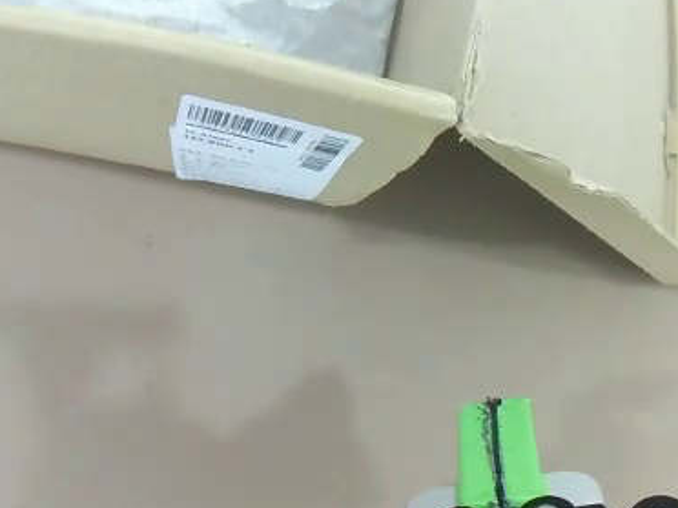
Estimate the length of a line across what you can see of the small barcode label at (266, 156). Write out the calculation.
Actual size ≈ 5.2 cm
Edges: (171, 133), (335, 173)
Size in pixels = √((335 − 171)² + (173 − 133)²) = 169 px
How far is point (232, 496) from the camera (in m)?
0.25
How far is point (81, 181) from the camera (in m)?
0.23
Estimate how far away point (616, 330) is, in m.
0.32
